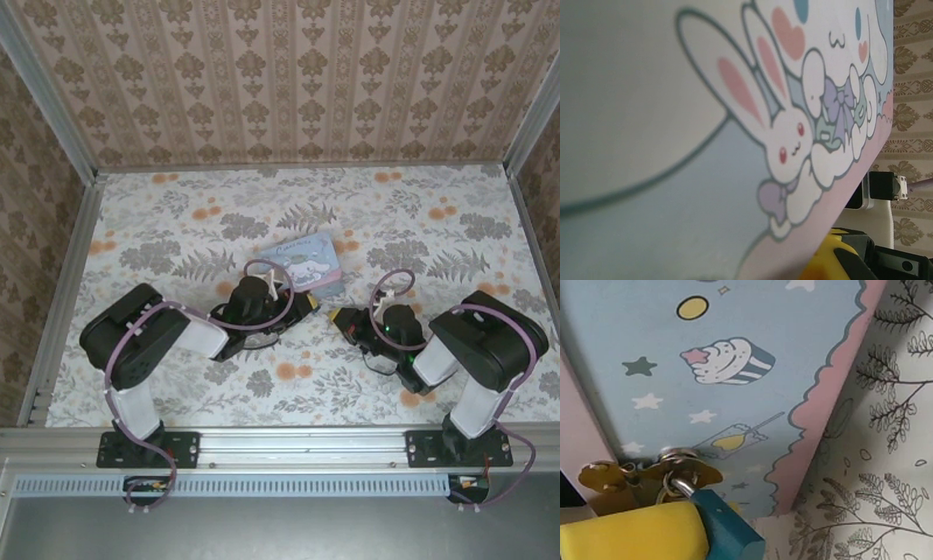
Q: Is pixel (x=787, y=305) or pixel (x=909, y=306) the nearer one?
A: Pixel (x=787, y=305).
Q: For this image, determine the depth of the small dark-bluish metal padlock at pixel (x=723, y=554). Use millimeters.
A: 114 millimeters.
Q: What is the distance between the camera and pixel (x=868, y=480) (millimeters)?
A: 148 millimeters.
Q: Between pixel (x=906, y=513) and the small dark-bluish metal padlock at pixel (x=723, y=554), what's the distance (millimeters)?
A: 52 millimeters.
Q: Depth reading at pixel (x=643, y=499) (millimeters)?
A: 146 millimeters.
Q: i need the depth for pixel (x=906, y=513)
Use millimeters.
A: 128 millimeters.
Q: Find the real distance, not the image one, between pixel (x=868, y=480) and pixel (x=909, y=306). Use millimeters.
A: 55 millimeters.
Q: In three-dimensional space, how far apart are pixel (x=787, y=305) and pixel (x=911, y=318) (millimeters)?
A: 55 millimeters.
